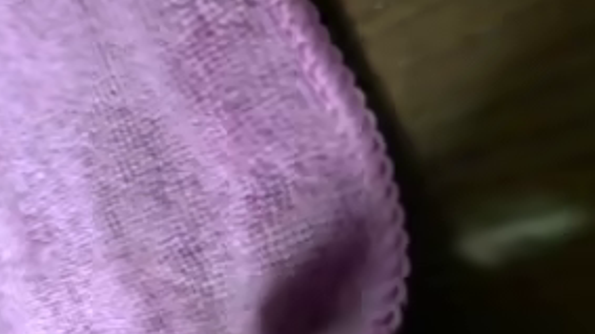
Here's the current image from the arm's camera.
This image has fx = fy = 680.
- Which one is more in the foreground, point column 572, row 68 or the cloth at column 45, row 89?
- point column 572, row 68
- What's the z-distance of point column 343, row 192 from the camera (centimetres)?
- about 8 centimetres
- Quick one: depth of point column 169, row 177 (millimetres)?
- about 106 millimetres
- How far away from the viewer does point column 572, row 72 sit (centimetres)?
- about 7 centimetres
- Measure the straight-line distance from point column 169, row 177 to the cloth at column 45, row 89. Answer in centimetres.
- about 4 centimetres
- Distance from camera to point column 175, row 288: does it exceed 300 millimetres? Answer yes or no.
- no
